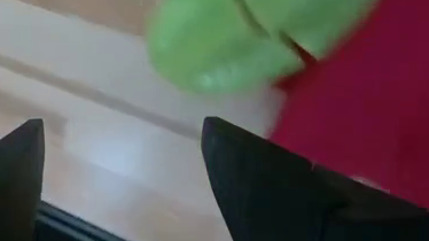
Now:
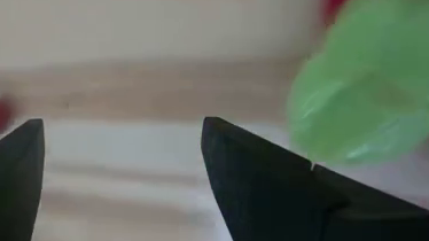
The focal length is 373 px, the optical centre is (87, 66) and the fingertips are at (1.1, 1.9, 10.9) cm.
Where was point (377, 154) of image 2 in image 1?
[222, 87]
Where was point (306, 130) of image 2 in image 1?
[166, 47]
